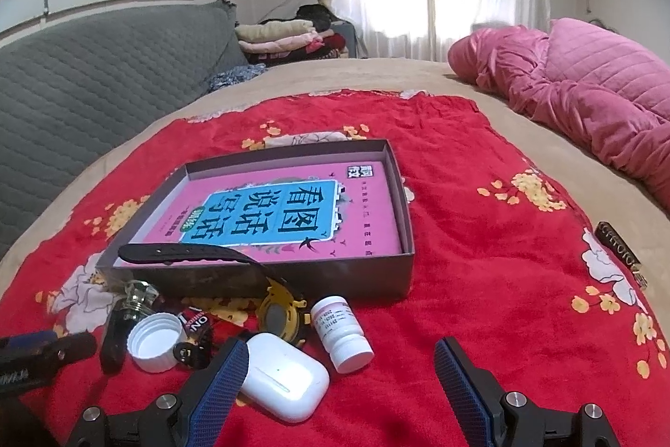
Viewed from the camera, which direction does the white pill bottle at 337,326 move if it trades places with the white cap at 151,340: left or right? Left
Of the white cap at 151,340 and the white pill bottle at 337,326, how many sit further left in the photo than the white pill bottle at 337,326: one or none? One
If the photo were mistakenly rotated 180 degrees and then flipped top-to-bottom, which side of centre would the grey padded headboard at 149,69 be on, left or right? Right
